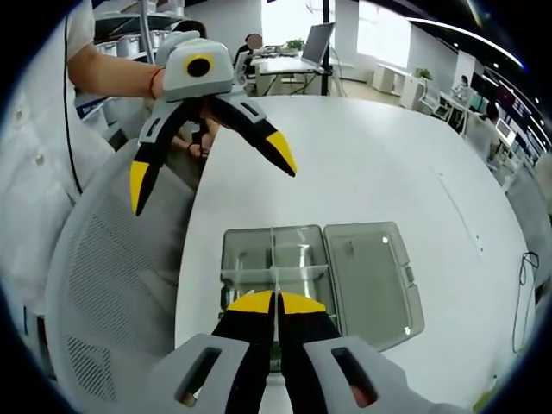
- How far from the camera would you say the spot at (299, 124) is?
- 451 millimetres
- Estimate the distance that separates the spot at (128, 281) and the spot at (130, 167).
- 162 millimetres
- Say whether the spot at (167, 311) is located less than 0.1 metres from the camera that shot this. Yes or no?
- no
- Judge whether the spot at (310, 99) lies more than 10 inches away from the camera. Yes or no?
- yes
